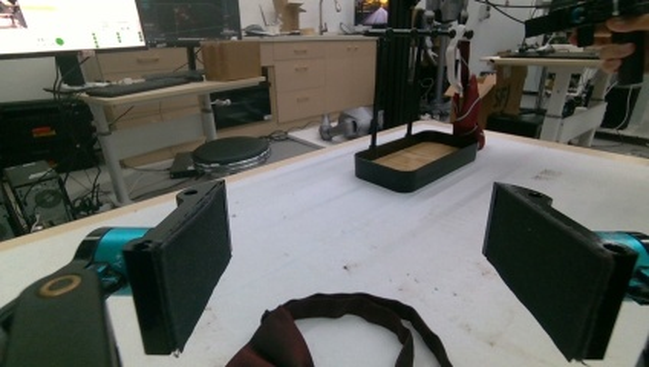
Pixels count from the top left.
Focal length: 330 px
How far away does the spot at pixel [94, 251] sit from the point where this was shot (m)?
Roughly 0.071 m.

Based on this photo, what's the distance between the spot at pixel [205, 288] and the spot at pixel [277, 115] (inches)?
Roughly 117.3 in in a straight line.

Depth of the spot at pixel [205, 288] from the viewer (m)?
It's roughly 0.083 m from the lens.

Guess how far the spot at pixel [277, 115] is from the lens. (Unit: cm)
Somewhere near 296.9 cm.

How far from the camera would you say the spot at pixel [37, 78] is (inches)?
I'd say 86.3 in.

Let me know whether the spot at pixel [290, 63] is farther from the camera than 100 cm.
yep

